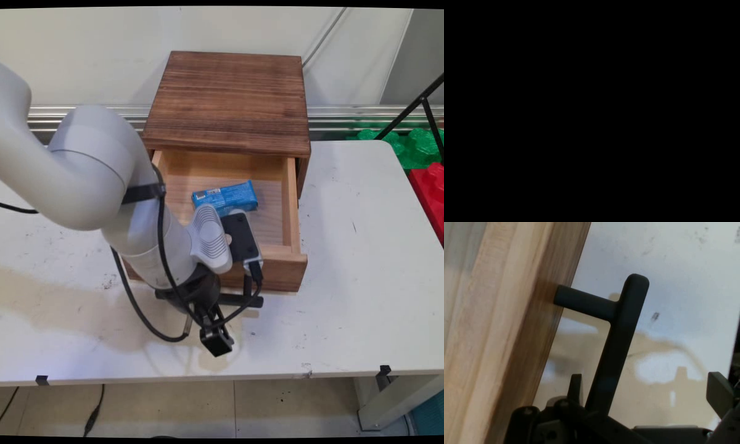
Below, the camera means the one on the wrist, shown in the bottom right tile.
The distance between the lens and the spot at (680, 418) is 23.8 cm.
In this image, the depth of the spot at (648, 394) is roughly 24.0 cm.
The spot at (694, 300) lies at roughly 24.2 cm from the camera.
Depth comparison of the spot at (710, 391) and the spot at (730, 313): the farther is the spot at (730, 313).
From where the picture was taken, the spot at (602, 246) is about 24.6 cm away.
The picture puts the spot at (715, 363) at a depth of 23.9 cm.
